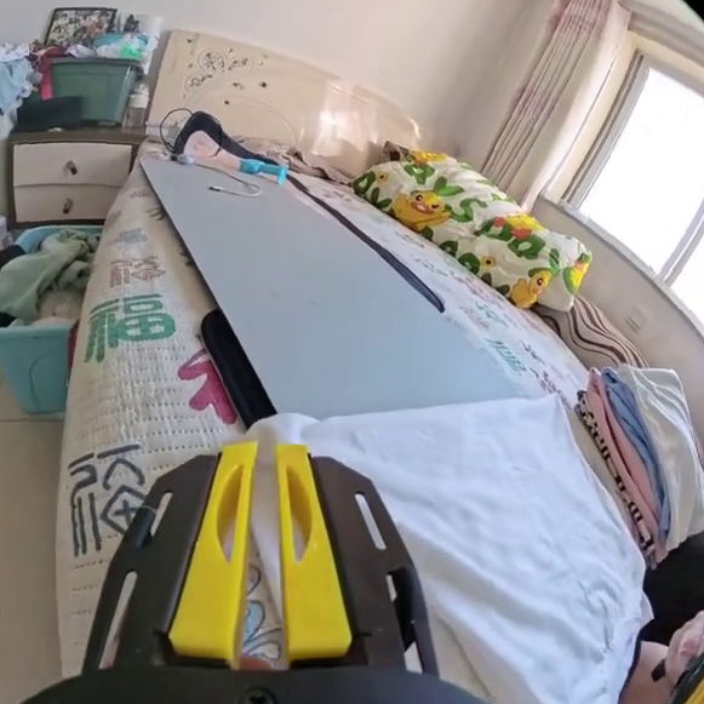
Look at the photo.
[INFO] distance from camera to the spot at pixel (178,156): 113.9 cm
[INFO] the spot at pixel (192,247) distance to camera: 52.0 cm
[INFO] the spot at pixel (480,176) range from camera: 192.1 cm
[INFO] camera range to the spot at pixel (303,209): 110.2 cm
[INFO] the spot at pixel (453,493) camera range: 32.0 cm
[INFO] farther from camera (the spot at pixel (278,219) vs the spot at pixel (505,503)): the spot at pixel (278,219)
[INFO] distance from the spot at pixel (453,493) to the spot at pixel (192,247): 52.3 cm
